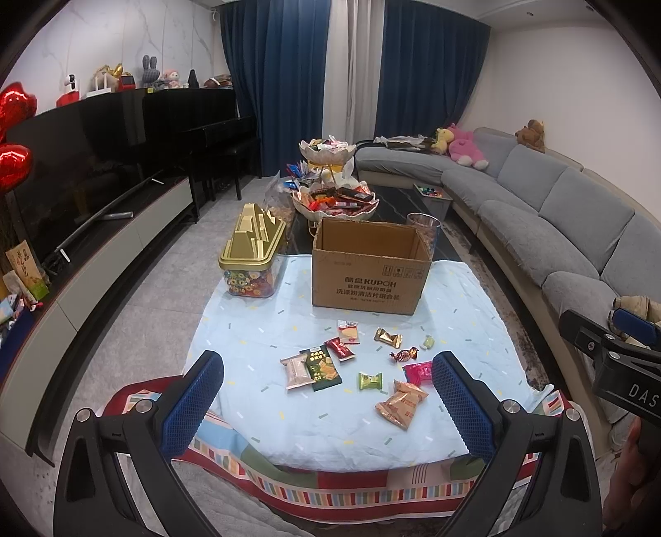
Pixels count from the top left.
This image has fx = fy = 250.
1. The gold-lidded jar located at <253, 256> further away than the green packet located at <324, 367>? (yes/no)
yes
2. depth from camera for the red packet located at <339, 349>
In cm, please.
47
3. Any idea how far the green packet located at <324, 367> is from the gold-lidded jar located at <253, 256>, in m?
0.27
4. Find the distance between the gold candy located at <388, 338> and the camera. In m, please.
0.50
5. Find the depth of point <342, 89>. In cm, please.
213
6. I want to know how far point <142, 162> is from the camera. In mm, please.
1315
